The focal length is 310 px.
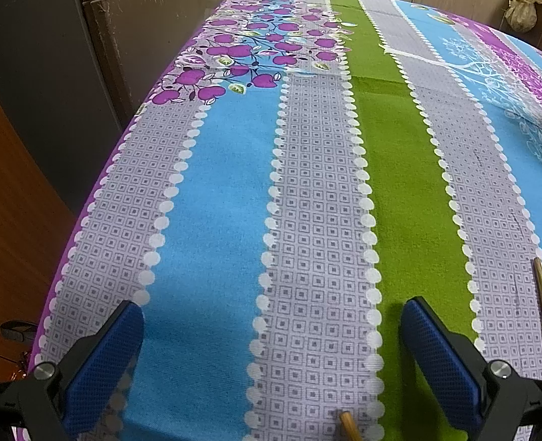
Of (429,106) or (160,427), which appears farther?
(429,106)

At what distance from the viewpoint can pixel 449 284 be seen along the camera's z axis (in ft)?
0.380

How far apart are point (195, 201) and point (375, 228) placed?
3.26 inches

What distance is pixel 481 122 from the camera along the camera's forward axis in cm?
18.3

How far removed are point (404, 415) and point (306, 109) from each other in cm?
16.9

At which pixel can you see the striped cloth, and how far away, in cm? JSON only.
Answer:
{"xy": [220, 200], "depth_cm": 14.2}

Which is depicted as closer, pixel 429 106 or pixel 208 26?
pixel 429 106

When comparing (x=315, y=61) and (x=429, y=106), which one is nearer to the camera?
(x=429, y=106)

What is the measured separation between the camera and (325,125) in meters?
0.173

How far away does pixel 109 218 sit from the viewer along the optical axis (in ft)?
0.449

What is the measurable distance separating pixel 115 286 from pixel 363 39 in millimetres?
292

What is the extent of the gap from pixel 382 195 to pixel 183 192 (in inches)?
3.76

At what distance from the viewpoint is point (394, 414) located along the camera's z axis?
0.088 meters

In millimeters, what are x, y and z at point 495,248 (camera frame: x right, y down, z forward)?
(111, 14, 125)

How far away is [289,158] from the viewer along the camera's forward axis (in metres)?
0.157

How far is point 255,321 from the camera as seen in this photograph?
0.110 m

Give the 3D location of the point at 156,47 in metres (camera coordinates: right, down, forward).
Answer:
(-0.220, -0.332, 0.503)

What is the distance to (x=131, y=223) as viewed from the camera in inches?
5.31
